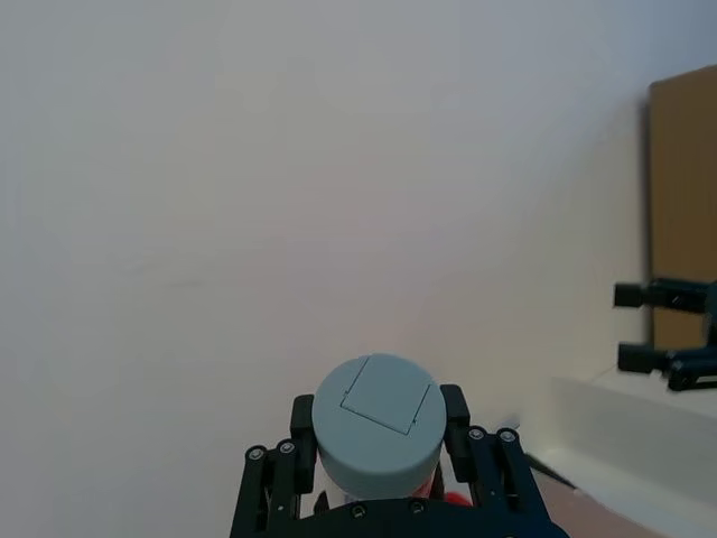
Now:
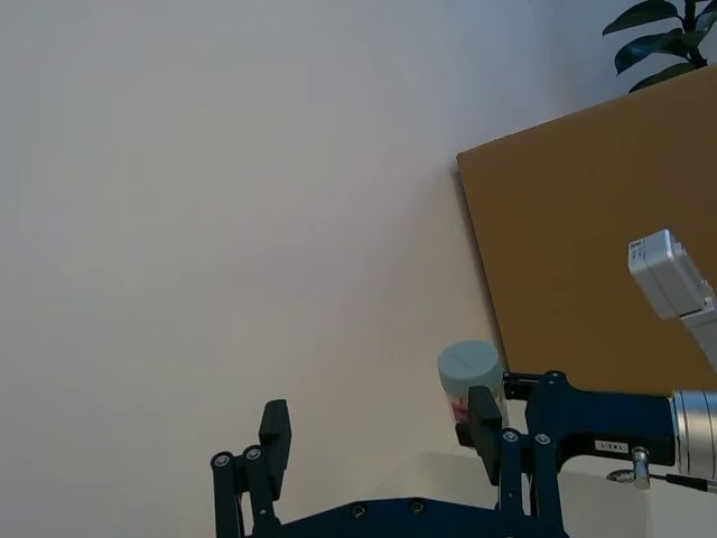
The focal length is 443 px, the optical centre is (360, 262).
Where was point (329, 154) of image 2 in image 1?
[516, 61]
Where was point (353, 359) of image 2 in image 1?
[498, 274]
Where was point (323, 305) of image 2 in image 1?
[481, 214]
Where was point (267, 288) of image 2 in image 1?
[434, 184]
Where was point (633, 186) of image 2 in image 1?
out of view
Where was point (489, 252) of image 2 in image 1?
[661, 199]
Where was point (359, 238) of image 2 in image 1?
[527, 155]
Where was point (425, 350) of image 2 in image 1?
[568, 286]
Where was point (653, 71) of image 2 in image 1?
out of view
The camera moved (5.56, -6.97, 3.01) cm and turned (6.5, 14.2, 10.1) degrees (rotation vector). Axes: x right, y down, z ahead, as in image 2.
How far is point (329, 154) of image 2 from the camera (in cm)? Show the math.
Same point in image 1: (516, 61)
Lens distortion: small
Corrected for the turn = (516, 61) rotated by (-6.5, -14.2, -10.1) degrees = (367, 113)
Disparity in y = 113 - 154 = -41 px
Pixels from centre = 113 - 262 = -149 px
Depth = (focal length * move down - pixels from centre * move ahead) / disparity = (443 * (-6.97) - (-149) * 3.01) / (-41) = (-3087.71 - (-448.49)) / (-41) = -2639.22 / (-41) = 64.4 cm
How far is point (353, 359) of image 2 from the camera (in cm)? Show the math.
Same point in image 1: (498, 274)
Lens distortion: small
Corrected for the turn = (498, 274) rotated by (-6.5, -14.2, -10.1) degrees = (389, 309)
Disparity in y = 309 - 359 = -50 px
Pixels from centre = 309 - 262 = 47 px
Depth = (focal length * move down - pixels from centre * move ahead) / disparity = (443 * (-6.97) - 47 * 3.01) / (-50) = (-3087.71 - 141.47) / (-50) = -3229.18 / (-50) = 64.6 cm
